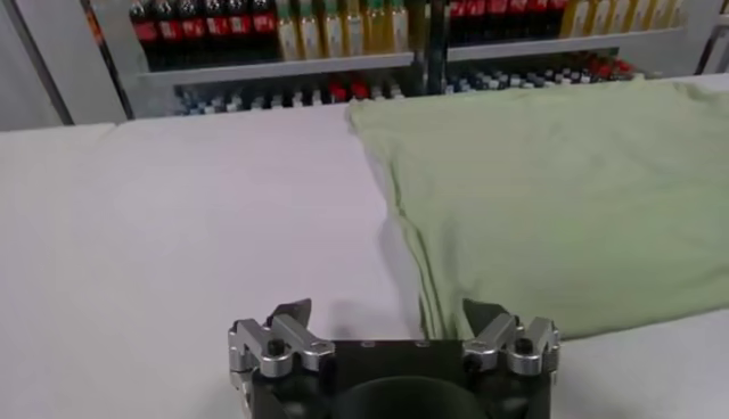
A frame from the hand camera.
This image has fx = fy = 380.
### Pixel x=98, y=38 — depth, in m? Reply in plain English.
The camera sees pixel x=98, y=38 at a depth of 1.048 m.

### Pixel x=674, y=31 — depth, in m? Reply in plain English.
The camera sees pixel x=674, y=31 at a depth of 1.299 m.

### Pixel x=321, y=262 — depth, in m? Reply in plain English.
The camera sees pixel x=321, y=262 at a depth of 0.311 m.

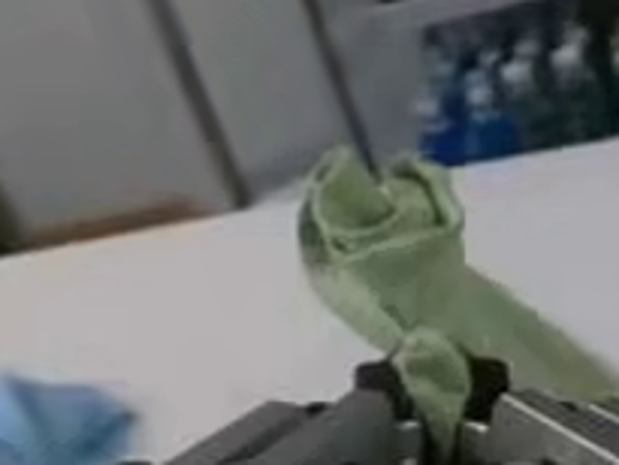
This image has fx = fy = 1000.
### Pixel x=86, y=218 — depth, in m? Reply in plain English.
The camera sees pixel x=86, y=218 at a depth of 2.572 m.

### Pixel x=535, y=70 — depth, in m? Reply in plain English.
The camera sees pixel x=535, y=70 at a depth of 1.338 m.

### Pixel x=581, y=137 — depth, in m? Reply in plain English.
The camera sees pixel x=581, y=137 at a depth of 1.353 m.

